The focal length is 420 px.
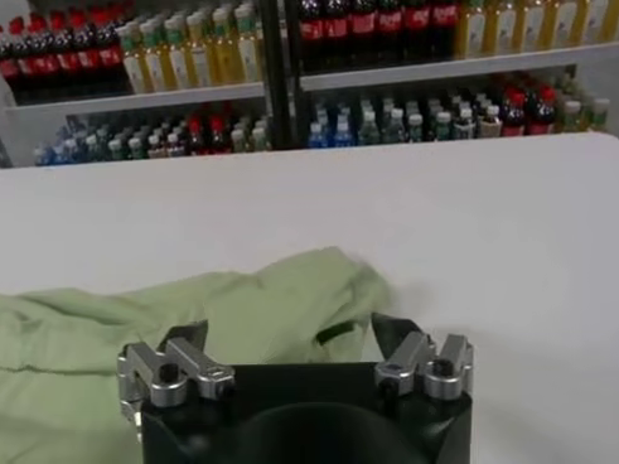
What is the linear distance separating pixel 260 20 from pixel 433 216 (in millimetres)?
874

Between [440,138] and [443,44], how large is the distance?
0.842ft

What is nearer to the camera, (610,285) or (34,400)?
(34,400)

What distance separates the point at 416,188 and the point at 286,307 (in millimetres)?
225

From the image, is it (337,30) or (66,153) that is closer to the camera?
(337,30)

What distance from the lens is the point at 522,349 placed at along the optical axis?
0.287m

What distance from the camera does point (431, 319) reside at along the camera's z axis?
0.314 metres

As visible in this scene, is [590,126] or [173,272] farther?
[590,126]

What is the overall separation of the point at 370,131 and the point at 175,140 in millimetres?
623

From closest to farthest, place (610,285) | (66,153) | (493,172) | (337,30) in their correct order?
(610,285), (493,172), (337,30), (66,153)

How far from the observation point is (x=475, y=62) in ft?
3.773

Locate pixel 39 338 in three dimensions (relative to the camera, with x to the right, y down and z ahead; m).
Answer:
(-0.218, 0.086, 0.321)

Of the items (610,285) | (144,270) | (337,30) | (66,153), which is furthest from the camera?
(66,153)

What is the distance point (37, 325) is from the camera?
13.03 inches

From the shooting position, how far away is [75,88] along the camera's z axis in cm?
129.1

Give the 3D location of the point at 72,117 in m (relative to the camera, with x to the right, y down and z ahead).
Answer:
(-0.930, -0.447, 1.578)

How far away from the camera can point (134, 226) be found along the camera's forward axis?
0.457 meters

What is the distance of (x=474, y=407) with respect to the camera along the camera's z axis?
0.834 feet

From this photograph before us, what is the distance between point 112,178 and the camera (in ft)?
1.858

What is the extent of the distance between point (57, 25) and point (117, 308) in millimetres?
1305

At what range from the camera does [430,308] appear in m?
0.324

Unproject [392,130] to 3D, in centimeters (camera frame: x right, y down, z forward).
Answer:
(24.7, -30.3, 127.4)

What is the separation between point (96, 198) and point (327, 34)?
88.4 centimetres
